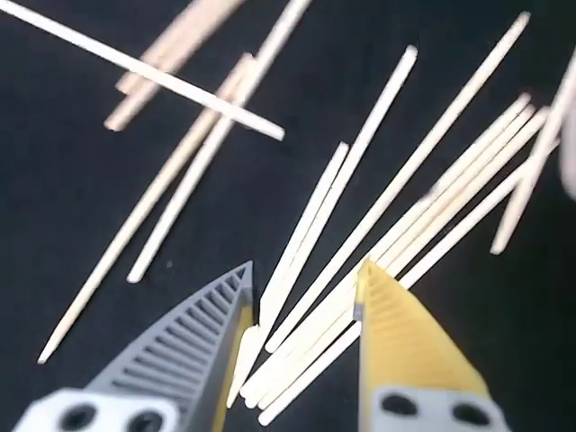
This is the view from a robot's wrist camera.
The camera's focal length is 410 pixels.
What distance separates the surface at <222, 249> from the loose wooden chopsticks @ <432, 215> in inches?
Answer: 4.0
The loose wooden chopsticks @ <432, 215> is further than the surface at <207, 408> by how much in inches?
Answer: 4.2
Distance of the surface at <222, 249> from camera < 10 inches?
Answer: yes
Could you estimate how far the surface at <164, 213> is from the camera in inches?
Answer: 8.1
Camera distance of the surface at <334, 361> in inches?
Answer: 8.0
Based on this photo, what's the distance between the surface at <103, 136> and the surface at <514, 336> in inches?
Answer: 8.8
